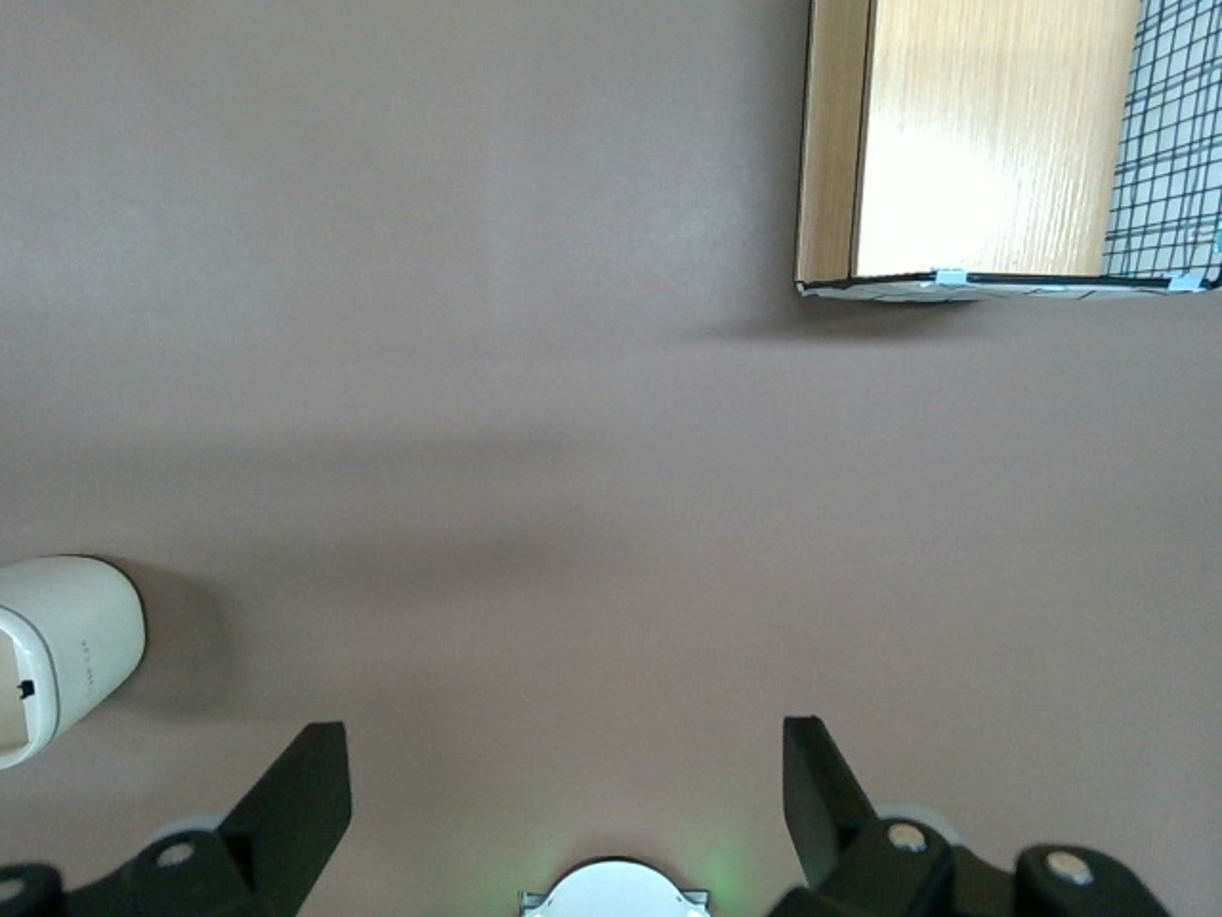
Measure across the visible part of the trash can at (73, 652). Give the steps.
Physical size ≈ 14.1 cm
Edges: (73, 556), (73, 725)
Size in pixels = 725 - 556 = 169 px
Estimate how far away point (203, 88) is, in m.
0.572
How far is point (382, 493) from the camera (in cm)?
63.8
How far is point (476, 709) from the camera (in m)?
0.679
